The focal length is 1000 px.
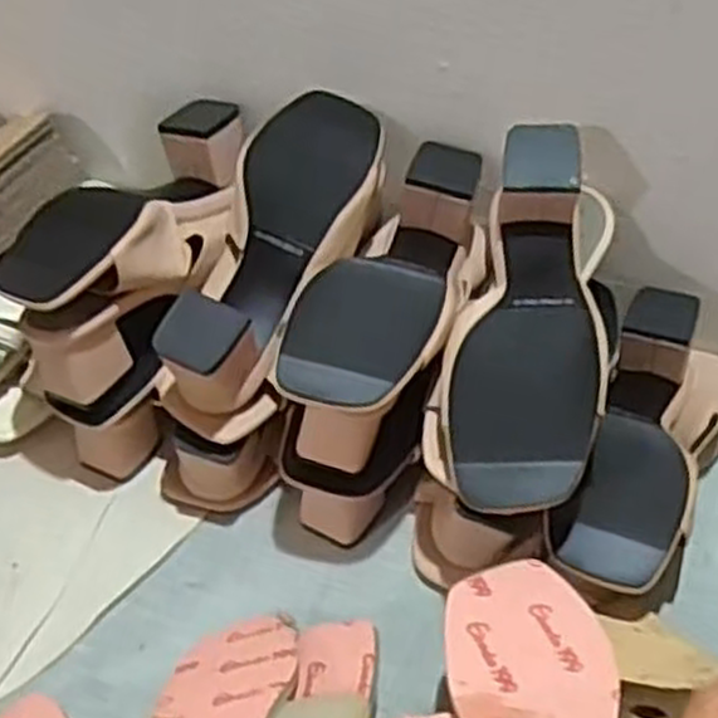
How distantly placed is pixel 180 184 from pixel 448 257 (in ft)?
0.677

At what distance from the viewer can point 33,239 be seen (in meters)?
0.669

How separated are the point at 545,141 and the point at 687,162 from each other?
0.100 m

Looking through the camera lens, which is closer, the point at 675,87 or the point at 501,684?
the point at 501,684

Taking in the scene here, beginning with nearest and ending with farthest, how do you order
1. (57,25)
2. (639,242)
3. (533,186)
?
(533,186) → (639,242) → (57,25)

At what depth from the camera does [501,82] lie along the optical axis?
26.36 inches

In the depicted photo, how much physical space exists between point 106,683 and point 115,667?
1.2 cm

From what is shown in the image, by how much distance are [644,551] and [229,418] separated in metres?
0.268

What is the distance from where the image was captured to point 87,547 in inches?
26.85

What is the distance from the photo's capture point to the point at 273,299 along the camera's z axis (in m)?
0.644

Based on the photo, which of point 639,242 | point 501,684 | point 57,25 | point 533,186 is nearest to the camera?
point 501,684

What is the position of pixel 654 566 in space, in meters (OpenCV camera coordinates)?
(0.174, 0.122, 0.582)

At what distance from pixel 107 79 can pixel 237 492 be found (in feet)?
1.265

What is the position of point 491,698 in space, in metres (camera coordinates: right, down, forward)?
(0.066, 0.170, 0.488)

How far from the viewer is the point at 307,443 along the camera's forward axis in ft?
2.027

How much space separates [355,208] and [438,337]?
10.6 centimetres

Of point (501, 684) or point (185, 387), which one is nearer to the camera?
point (501, 684)

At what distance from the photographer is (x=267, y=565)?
2.224 ft

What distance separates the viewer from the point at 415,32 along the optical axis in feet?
2.200

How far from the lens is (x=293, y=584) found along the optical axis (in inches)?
26.29

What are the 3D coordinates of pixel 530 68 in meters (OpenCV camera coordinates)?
(0.110, -0.186, 0.655)

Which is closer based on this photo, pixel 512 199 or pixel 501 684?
pixel 501 684

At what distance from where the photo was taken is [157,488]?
0.714 meters
